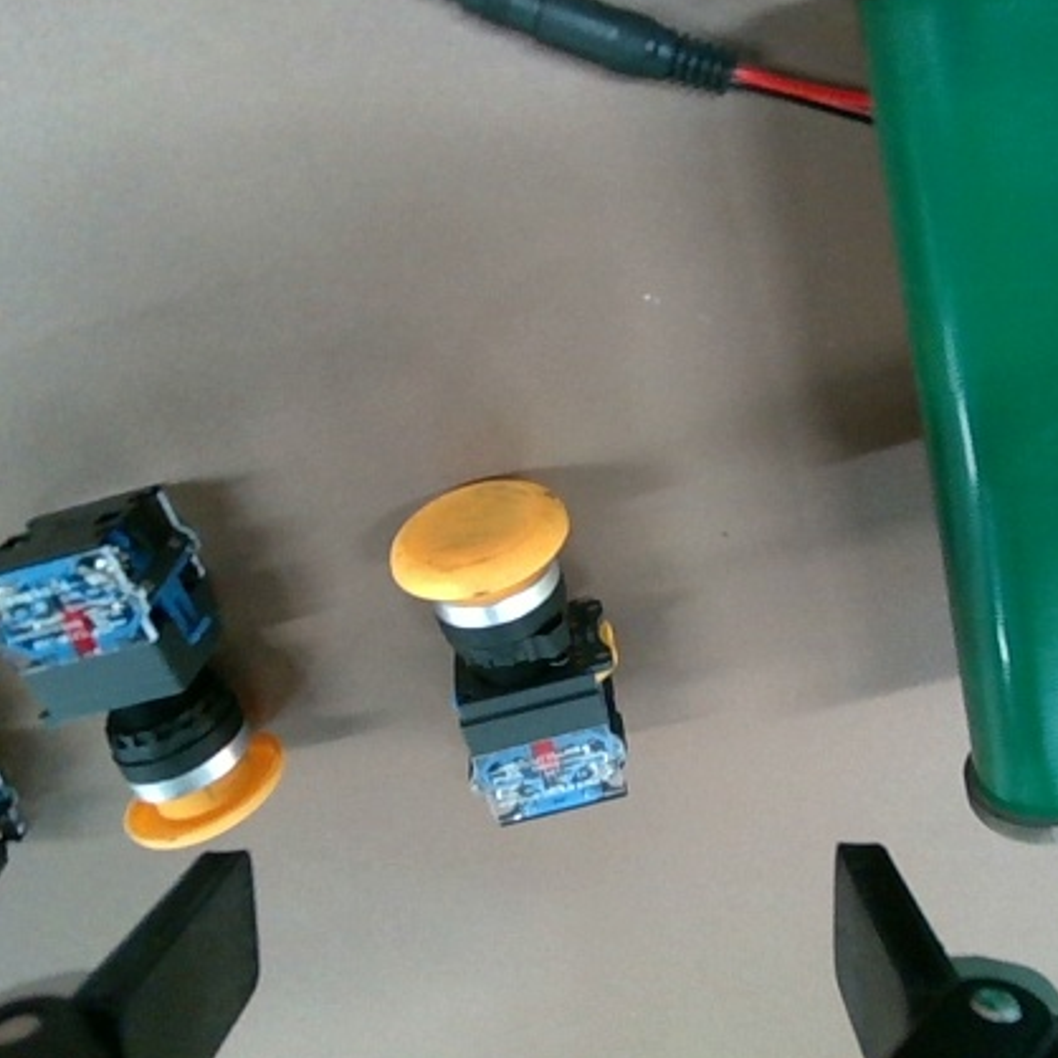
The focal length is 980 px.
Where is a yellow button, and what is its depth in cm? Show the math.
Position in the image: (484, 537)
Edge pixels: (397, 584), (560, 502)
Apparent span = sqrt((560 - 397)^2 + (584 - 502)^2) = 182 px
Real span ≈ 3.8 cm
Depth = focal length * real span / apparent span = 980 * 3.8 / 182 = 20.5 cm
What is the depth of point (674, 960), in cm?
30.9
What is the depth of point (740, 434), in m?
0.223
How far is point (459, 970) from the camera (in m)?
0.307
